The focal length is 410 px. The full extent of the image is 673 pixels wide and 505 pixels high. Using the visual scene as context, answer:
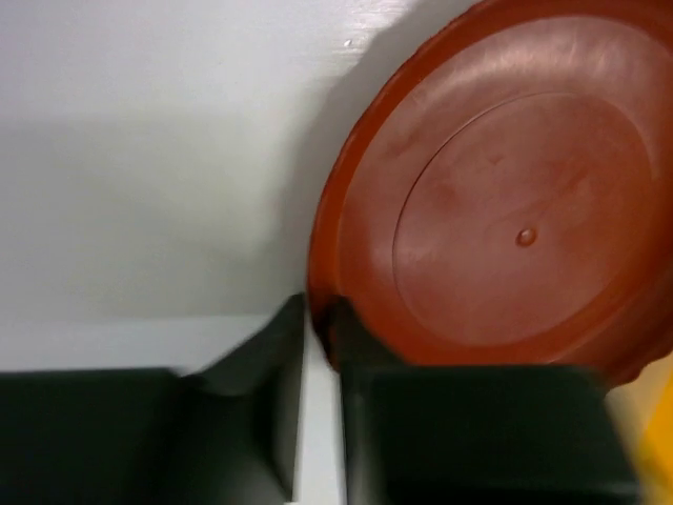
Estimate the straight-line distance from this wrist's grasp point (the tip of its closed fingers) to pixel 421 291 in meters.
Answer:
0.038

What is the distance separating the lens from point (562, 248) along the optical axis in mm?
161

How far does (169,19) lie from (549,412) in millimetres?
117

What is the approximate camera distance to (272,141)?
0.122 m

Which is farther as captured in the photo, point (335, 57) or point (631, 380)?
point (631, 380)

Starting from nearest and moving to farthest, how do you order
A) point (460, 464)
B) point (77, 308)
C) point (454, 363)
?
point (460, 464), point (77, 308), point (454, 363)

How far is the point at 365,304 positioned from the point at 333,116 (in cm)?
6.8

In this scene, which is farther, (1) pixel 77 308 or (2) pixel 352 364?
(1) pixel 77 308

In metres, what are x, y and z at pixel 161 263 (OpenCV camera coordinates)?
(-0.058, 0.003, 0.132)

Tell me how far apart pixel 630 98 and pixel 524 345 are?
0.104 meters

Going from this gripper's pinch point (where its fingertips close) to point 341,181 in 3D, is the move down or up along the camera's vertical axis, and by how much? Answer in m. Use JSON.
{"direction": "up", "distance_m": 0.040}

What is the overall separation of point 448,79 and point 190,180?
8.2cm

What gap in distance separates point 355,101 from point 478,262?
0.249ft

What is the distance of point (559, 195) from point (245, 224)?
11.2 cm

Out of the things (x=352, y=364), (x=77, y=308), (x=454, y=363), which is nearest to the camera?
(x=352, y=364)

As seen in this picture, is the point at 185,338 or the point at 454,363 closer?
the point at 185,338

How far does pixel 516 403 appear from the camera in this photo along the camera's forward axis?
0.033m

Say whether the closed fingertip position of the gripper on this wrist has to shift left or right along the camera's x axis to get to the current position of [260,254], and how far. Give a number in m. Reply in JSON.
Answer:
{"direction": "left", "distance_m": 0.020}

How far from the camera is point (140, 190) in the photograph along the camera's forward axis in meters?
0.121

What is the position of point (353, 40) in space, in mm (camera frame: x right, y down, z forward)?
(4, -59, 113)

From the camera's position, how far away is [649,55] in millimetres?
131

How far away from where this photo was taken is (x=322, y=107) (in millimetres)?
120

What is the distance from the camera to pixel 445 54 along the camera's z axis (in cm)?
11.7

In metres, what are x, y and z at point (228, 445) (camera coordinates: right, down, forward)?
(-0.014, 0.024, 0.050)

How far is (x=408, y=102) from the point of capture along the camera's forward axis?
123 mm

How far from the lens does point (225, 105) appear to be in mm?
115

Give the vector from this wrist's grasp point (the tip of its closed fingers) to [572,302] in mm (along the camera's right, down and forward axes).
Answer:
(106, 3, 26)
